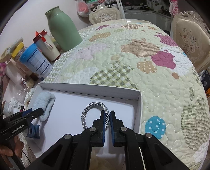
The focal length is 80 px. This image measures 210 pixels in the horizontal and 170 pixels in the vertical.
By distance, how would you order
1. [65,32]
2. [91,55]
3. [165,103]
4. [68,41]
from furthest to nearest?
[68,41] > [65,32] > [91,55] > [165,103]

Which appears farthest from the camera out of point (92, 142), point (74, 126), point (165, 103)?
point (74, 126)

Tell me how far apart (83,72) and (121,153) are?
217 mm

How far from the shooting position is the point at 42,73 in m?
0.282

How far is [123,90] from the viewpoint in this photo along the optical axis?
128mm

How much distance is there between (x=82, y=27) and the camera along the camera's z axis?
97.1 centimetres

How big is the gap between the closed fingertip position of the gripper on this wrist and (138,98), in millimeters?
61

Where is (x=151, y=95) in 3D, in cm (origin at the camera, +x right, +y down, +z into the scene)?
(8.8, 0.5, 13.8)

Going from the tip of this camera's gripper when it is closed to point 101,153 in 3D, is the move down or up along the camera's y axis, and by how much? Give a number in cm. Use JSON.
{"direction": "down", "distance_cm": 6.7}

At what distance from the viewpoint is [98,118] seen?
0.470ft

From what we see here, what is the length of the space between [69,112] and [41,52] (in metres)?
0.351

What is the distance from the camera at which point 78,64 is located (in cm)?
25.1

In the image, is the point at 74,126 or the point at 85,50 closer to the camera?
the point at 74,126

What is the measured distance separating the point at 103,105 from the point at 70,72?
175mm

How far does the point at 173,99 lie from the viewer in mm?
119

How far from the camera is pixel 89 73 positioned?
8.38 inches

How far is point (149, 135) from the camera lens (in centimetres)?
6.6

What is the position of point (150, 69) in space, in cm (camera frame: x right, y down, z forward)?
(10.6, -5.6, 16.6)

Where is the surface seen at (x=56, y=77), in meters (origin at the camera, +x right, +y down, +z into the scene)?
(-0.187, -0.060, 0.262)

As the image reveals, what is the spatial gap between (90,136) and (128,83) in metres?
0.128

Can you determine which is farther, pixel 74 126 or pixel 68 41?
pixel 68 41

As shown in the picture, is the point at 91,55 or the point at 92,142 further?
the point at 91,55

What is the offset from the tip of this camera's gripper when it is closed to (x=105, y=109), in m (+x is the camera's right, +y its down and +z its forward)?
(-0.002, -0.008, 0.011)

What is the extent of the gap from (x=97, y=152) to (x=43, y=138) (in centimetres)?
16.7

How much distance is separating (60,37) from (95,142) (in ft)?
1.483

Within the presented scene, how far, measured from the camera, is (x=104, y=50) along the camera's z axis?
0.822 feet

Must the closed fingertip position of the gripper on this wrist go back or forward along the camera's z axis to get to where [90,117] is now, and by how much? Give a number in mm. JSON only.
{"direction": "forward", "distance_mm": 19}
